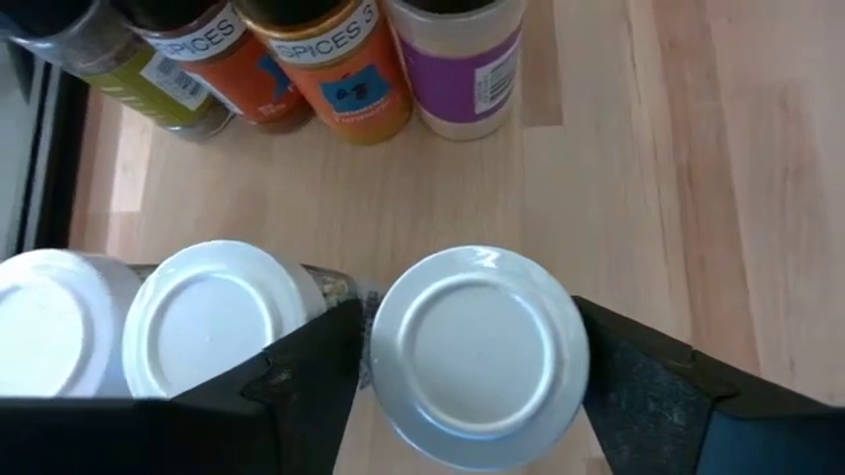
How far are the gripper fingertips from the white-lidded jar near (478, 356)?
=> My estimate: 2.5 cm.
